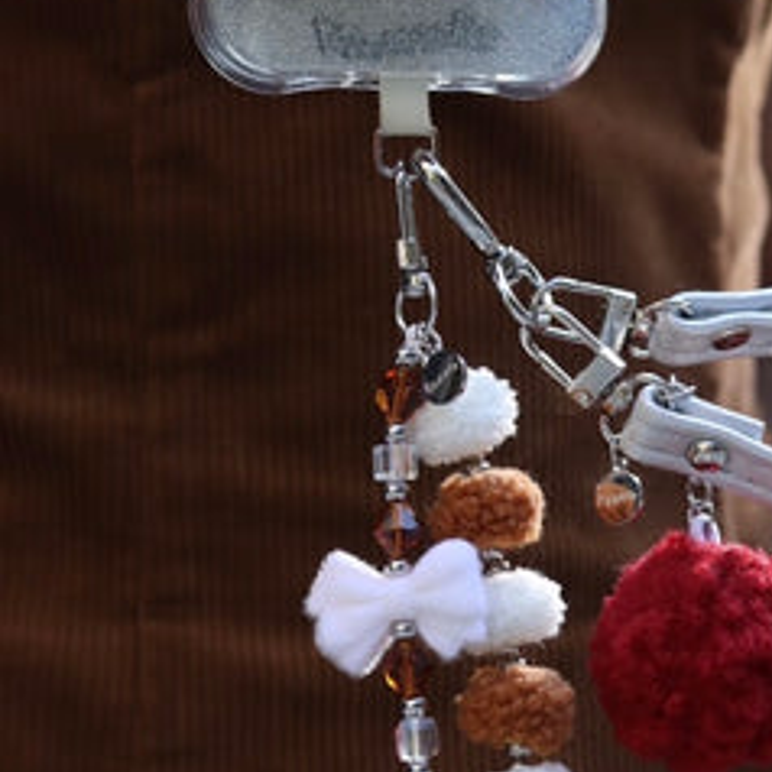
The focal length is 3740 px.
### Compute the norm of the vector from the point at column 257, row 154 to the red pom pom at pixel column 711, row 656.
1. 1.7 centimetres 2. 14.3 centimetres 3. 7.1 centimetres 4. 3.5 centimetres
2. 14.3 centimetres

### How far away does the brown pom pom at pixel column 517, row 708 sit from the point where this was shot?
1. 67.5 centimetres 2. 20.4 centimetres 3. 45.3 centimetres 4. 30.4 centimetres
1. 67.5 centimetres

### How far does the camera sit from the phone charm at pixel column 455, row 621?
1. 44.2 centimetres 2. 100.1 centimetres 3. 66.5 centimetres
3. 66.5 centimetres

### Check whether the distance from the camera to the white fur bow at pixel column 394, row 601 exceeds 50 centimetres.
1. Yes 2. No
1. Yes

